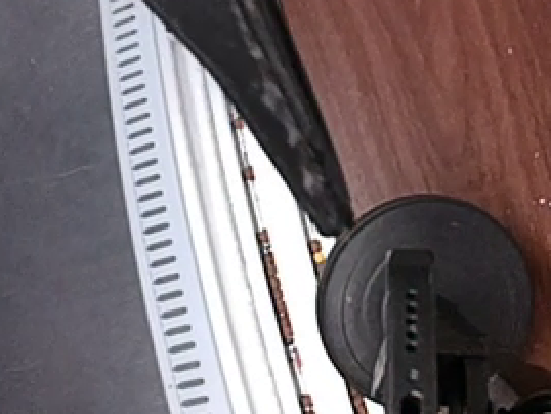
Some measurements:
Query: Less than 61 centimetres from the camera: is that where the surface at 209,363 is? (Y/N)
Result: Y
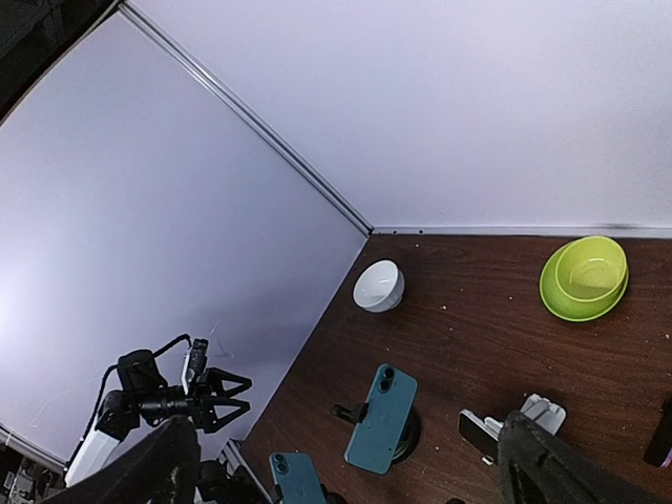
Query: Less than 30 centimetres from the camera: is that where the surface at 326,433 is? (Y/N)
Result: N
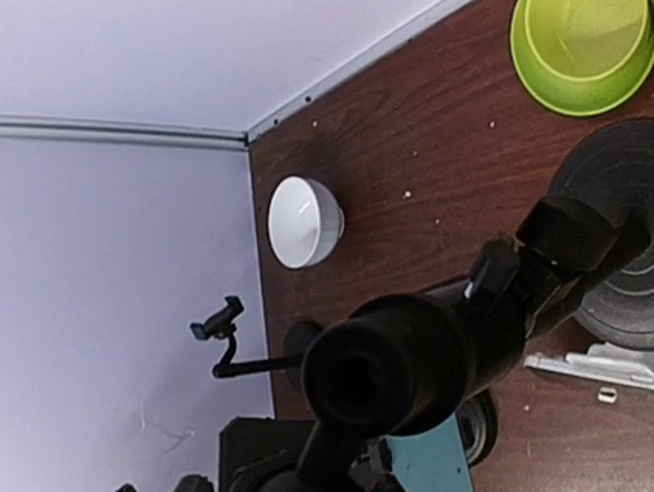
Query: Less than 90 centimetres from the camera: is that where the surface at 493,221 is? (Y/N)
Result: Y
